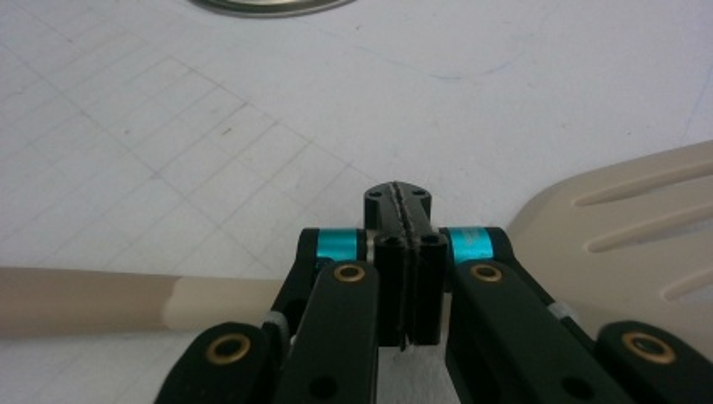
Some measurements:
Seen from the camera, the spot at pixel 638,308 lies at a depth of 4 inches.
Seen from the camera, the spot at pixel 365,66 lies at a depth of 7 inches.
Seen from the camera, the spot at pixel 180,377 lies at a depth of 2 inches.
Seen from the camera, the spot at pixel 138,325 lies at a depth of 4 inches.
